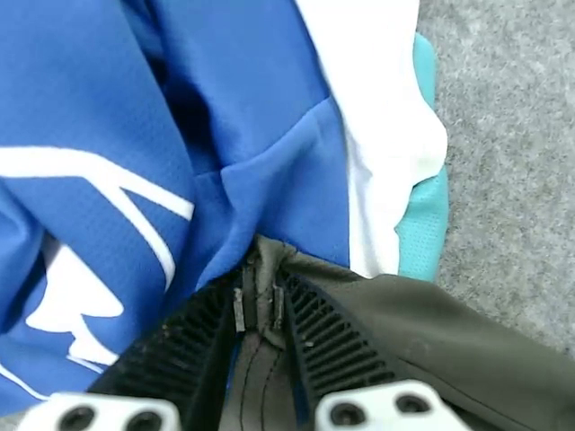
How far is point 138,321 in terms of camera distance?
0.333ft

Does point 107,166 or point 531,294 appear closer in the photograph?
point 107,166

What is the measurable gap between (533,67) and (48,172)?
0.173m

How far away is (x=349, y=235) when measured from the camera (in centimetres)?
13.4

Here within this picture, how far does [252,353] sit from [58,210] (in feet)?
0.241

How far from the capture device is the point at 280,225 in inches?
4.90

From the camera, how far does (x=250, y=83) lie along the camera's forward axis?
0.348 feet

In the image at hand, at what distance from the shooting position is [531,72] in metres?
0.161

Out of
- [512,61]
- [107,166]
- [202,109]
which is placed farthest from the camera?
[512,61]

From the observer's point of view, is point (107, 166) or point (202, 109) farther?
point (202, 109)

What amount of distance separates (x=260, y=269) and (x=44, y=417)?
0.067m

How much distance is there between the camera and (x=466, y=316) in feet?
0.467

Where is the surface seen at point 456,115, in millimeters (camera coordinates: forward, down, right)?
(160, -37, 70)

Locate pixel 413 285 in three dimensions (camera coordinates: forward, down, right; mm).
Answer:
(133, 24, 44)

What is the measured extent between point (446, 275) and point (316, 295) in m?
0.080

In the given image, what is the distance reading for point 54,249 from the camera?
0.094m

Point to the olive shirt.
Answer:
(413, 342)

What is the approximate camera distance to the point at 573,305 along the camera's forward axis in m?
0.170
